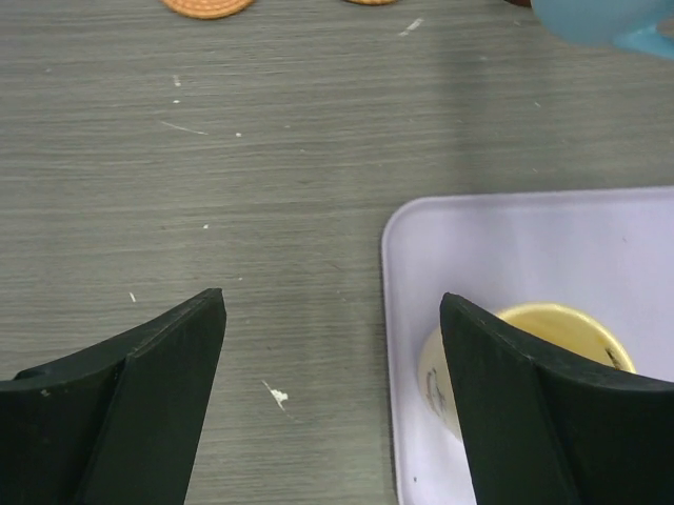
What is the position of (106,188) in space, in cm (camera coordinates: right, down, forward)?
(-16.7, -4.7, 29.6)

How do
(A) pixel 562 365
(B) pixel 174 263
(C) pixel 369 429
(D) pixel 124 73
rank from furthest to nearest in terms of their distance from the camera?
(D) pixel 124 73 > (B) pixel 174 263 > (C) pixel 369 429 > (A) pixel 562 365

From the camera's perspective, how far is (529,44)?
0.318 m

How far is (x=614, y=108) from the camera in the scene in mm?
308

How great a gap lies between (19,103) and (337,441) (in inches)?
13.36

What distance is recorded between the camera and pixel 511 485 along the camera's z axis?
0.292 feet

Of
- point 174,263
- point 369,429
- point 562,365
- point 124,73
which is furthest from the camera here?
point 124,73

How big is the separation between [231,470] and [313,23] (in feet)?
1.080

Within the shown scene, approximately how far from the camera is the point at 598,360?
7.48 inches

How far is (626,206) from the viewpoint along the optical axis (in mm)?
290

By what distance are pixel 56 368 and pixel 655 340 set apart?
1.095 ft

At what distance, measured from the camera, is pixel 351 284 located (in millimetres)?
283

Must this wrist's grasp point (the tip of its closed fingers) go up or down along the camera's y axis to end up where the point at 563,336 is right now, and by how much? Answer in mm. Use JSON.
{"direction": "down", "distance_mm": 23}

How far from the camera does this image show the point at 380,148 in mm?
302

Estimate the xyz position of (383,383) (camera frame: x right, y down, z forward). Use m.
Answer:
(0.031, 0.085, 0.271)

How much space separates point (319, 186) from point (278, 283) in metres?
0.075

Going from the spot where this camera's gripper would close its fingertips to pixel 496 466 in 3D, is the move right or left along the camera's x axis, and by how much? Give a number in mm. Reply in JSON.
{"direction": "right", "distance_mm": 40}

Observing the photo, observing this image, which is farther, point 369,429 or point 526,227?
point 526,227

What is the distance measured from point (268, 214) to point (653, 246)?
0.272 metres

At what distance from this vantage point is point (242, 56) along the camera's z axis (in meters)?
0.316

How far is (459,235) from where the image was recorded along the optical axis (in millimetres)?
286

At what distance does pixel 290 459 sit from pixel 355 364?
2.87 inches

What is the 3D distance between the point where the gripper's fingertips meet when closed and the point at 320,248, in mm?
140

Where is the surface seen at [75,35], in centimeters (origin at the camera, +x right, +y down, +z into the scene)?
(-20.6, -17.2, 32.0)

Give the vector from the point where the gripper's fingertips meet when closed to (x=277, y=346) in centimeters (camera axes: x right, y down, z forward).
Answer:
(-3.8, 4.5, 12.6)

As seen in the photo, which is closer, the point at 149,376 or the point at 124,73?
the point at 149,376

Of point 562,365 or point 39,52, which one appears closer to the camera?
point 562,365
